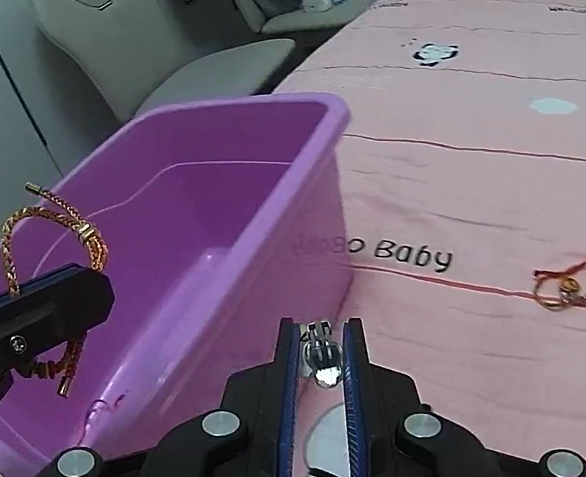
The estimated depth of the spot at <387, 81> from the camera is 0.788 m.
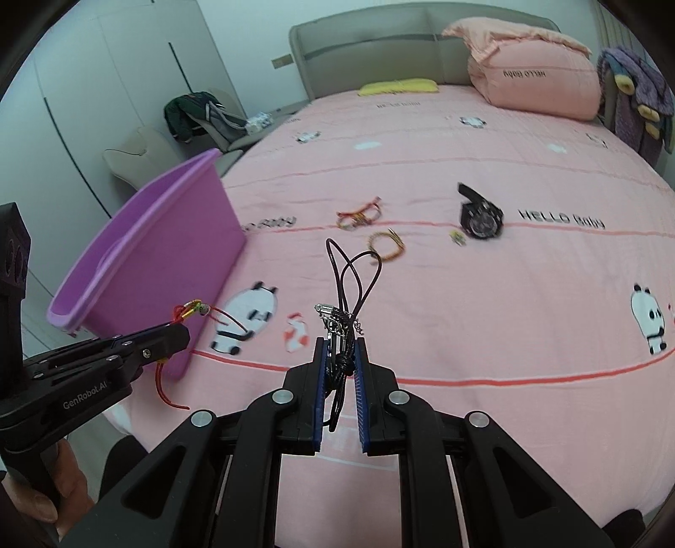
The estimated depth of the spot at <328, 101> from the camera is 1.292 m.
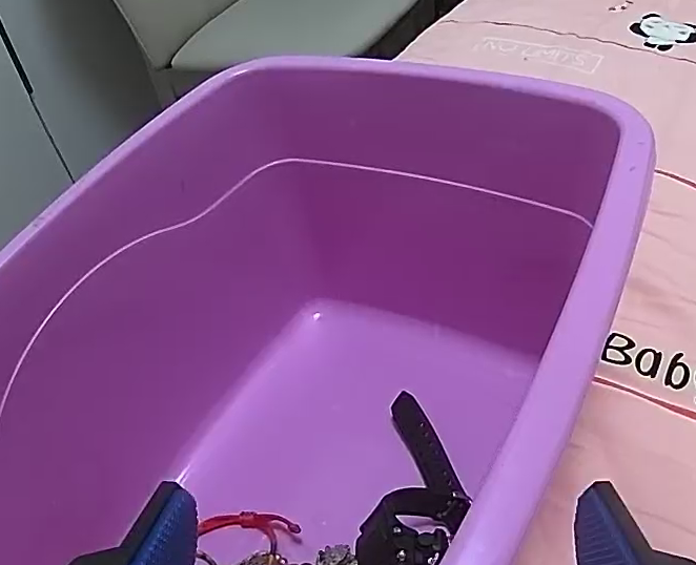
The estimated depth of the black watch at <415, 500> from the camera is 0.329 m.
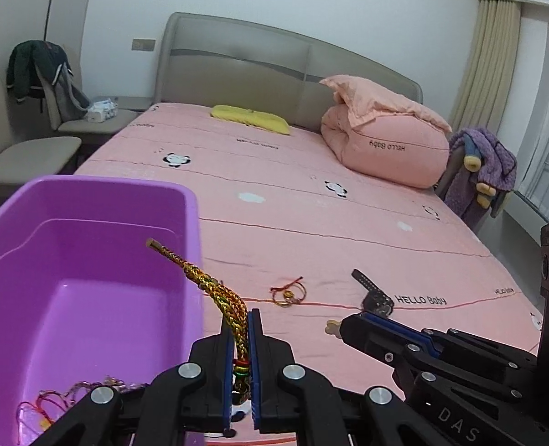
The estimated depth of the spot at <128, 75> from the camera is 1.622 m.
